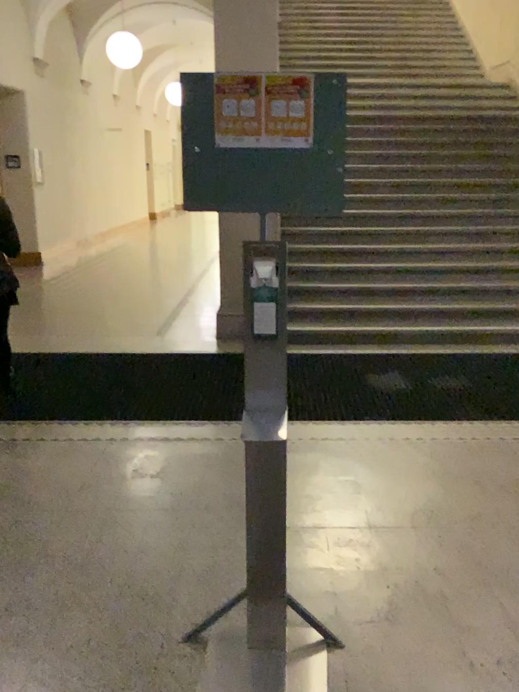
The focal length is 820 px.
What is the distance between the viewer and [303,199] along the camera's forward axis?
2525 millimetres

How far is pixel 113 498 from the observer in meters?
3.97

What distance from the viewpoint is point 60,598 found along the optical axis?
3023mm

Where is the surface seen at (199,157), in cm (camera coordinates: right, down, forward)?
(-18, -58, 257)

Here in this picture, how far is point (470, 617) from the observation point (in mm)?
2849

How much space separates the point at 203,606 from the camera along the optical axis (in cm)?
297

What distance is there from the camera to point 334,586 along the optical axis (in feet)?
10.2

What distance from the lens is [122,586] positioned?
3111 millimetres

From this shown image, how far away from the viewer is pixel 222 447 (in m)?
4.68

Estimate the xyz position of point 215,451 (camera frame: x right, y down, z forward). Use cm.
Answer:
(-25, 60, 462)

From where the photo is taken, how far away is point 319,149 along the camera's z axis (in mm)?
2505

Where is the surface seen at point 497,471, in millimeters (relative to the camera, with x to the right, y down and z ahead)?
(1259, 659, 4273)

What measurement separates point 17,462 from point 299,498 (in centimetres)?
158
